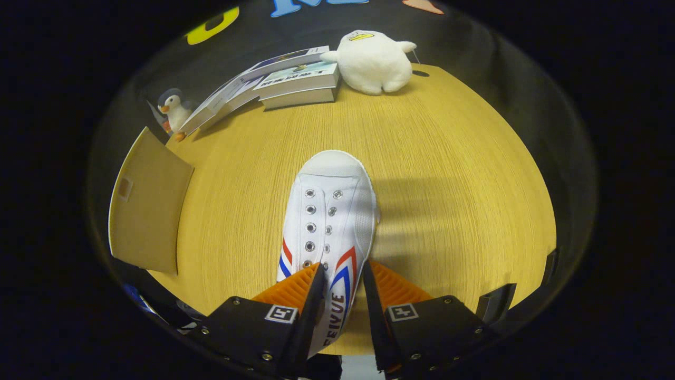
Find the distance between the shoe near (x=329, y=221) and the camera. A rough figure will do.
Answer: Its depth is about 6 inches.
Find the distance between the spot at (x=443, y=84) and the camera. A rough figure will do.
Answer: Its depth is about 11 inches.
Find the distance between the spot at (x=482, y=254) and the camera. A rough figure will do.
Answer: Its depth is about 6 inches.
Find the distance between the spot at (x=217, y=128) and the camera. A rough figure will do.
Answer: Its depth is about 13 inches.
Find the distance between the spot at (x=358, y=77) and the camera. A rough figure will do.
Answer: Its depth is about 10 inches.
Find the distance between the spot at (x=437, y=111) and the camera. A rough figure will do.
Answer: Its depth is about 9 inches.
